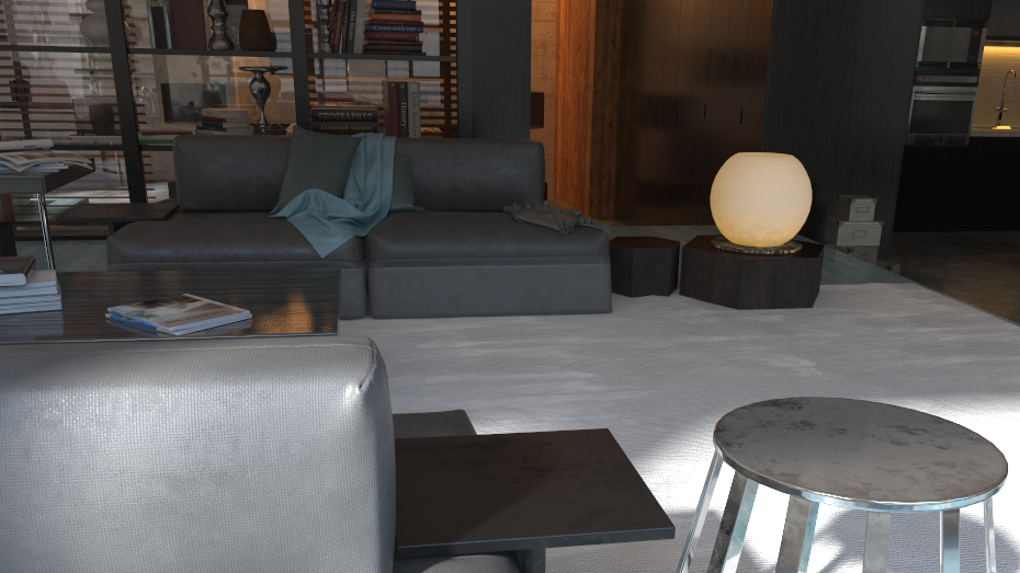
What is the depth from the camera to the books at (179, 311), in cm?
278.9
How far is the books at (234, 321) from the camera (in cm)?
278.5
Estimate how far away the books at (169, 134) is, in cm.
572.8
